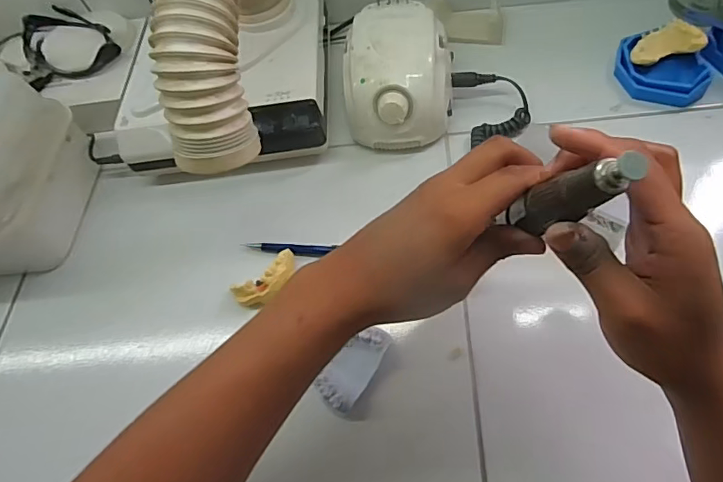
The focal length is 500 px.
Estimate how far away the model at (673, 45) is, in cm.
52.0
